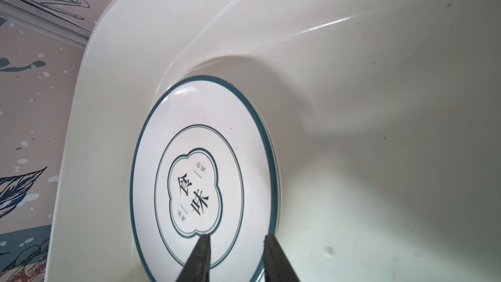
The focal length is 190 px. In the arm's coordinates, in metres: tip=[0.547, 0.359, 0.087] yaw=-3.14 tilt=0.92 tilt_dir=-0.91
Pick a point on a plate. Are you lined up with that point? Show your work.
Plate: pixel (203, 184)
Where the gripper would land if it went straight down: (273, 227)
Gap right in the image ≈ -0.065 m
Gap up in the image ≈ 0.024 m
Image right, in the arm's axes = (cos(yaw), sin(yaw)) = (cos(-3.14), sin(-3.14)) = (-1.000, -0.002)
Image up, in the arm's axes = (-sin(yaw), cos(yaw)) = (0.002, -1.000)
Move = gap right × image right + gap up × image up = -0.065 × (-1.000, -0.002) + 0.024 × (0.002, -1.000) = (0.065, -0.024) m
New position = tip + move = (0.547, 0.359) + (0.065, -0.024) = (0.612, 0.335) m
Distance to move = √(0.065² + (-0.024)²) = 0.069 m
Lined up (within 0.02 m)? 0.069 ≥ 0.02, so no
